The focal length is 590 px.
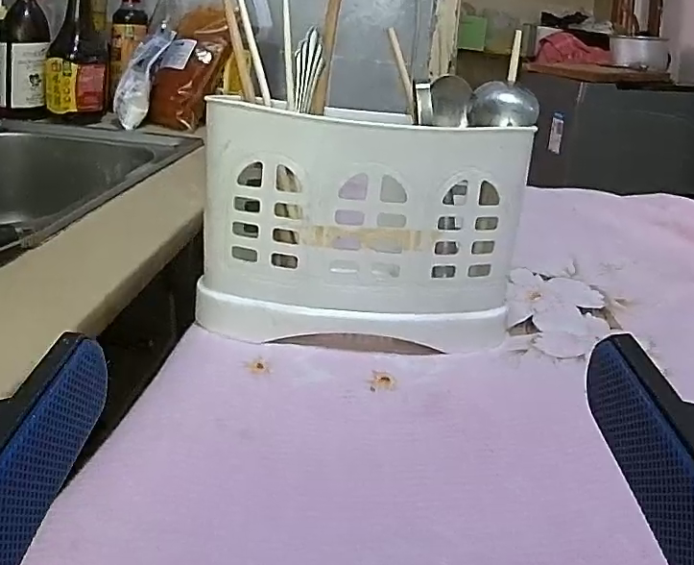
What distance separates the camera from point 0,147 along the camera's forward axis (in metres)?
0.71

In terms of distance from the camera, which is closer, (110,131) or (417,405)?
(417,405)

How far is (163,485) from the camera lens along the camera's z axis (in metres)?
0.21

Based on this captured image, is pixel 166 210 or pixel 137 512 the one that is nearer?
pixel 137 512

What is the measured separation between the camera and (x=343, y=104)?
0.94 meters

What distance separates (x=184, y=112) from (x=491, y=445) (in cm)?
70.7

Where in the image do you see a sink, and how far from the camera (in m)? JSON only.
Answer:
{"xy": [20, 178], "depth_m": 0.740}

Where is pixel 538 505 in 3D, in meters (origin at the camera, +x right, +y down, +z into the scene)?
(0.076, 0.093, 0.219)

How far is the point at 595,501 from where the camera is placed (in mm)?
220

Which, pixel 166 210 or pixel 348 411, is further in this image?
pixel 166 210

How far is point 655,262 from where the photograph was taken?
486 millimetres

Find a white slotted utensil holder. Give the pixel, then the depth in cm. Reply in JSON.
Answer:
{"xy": [360, 209], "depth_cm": 29.7}

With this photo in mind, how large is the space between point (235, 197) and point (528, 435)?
18.9 centimetres

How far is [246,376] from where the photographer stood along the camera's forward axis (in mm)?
292

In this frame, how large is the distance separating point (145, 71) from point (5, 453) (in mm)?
806

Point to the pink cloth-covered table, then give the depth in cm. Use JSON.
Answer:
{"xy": [385, 532], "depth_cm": 20.4}

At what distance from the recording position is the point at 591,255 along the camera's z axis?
49.2 cm

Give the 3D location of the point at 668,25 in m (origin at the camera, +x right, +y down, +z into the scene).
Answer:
(1.127, -0.836, 1.673)

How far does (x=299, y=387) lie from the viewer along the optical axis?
11.31 inches

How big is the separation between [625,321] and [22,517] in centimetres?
39.0
